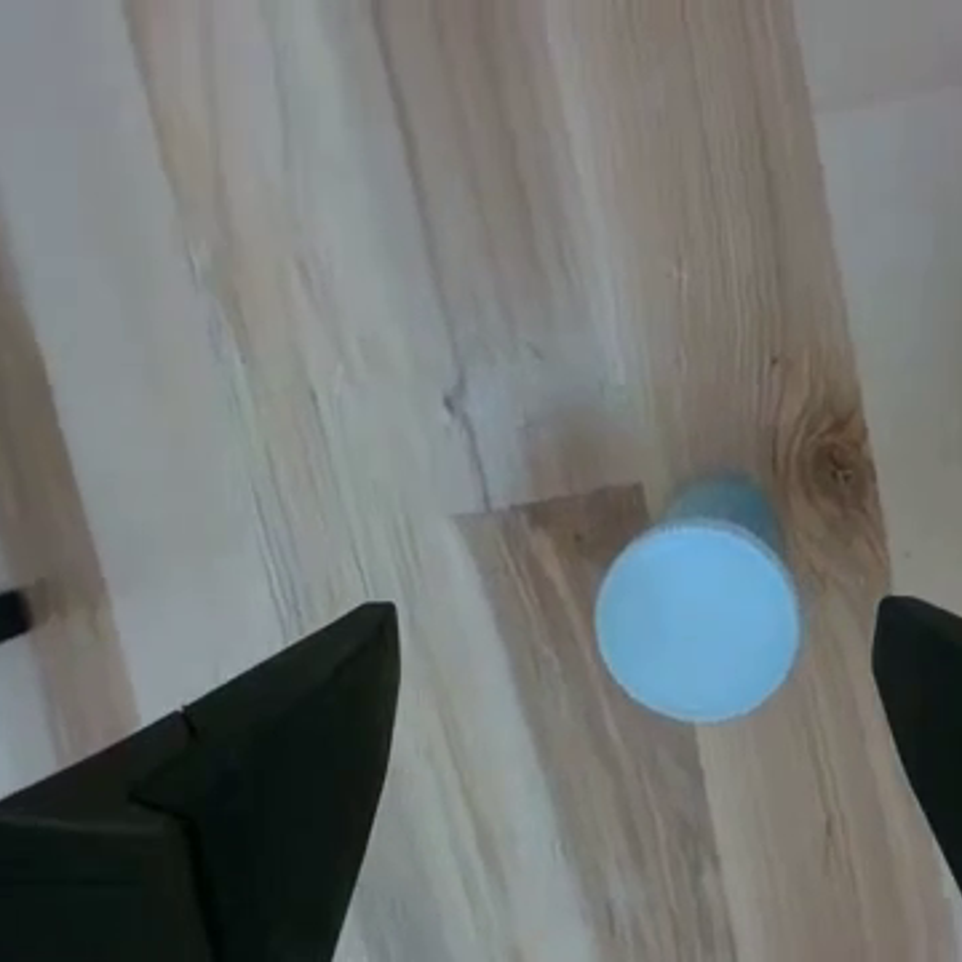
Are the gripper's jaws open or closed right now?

They are open

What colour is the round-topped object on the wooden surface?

Light blue

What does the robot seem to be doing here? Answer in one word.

Grasping

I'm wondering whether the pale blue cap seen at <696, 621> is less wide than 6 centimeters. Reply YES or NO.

YES

